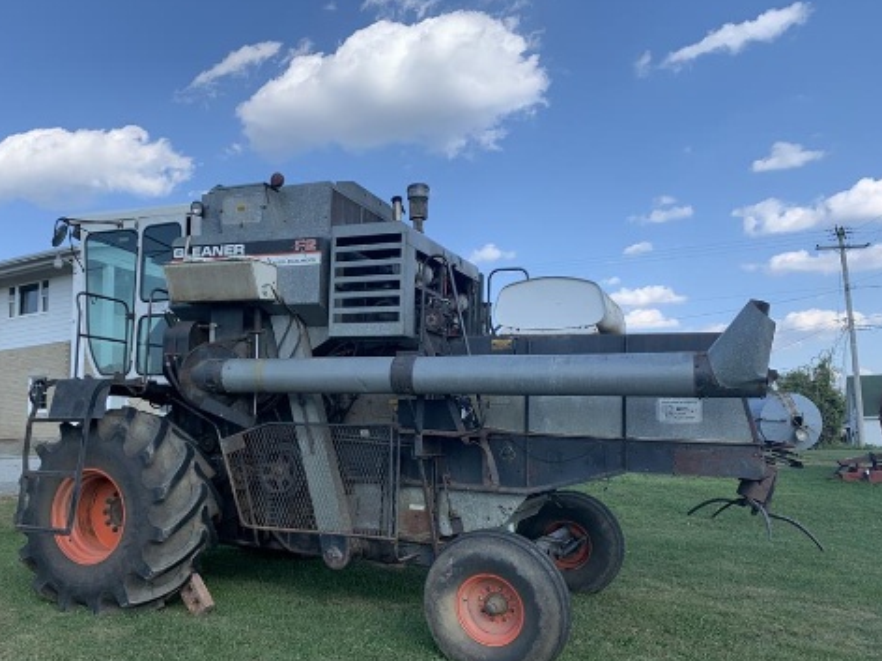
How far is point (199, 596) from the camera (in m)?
5.758
